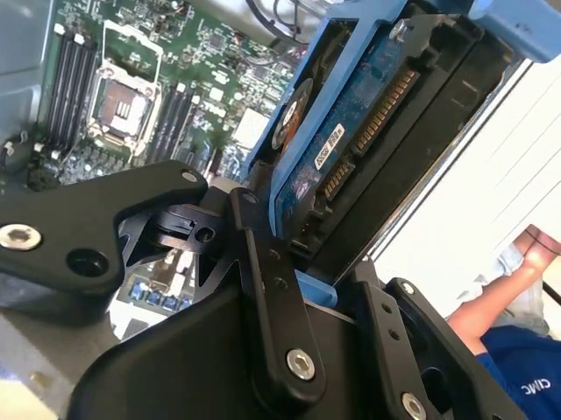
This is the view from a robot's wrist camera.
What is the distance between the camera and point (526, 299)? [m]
1.002 meters
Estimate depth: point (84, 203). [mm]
79 millimeters
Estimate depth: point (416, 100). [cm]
8.8 centimeters
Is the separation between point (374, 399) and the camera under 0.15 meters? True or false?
true
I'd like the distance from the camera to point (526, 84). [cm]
43.6 centimeters
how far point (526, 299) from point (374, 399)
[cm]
118.7 centimeters
